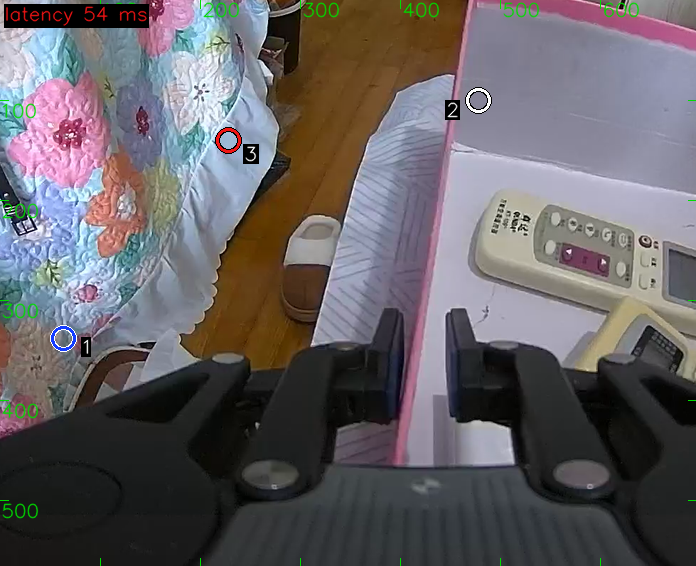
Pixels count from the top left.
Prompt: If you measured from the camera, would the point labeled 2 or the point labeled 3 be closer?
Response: the point labeled 2

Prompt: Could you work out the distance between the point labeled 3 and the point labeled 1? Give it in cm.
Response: about 50.4 cm

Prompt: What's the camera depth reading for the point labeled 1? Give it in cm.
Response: about 78.6 cm

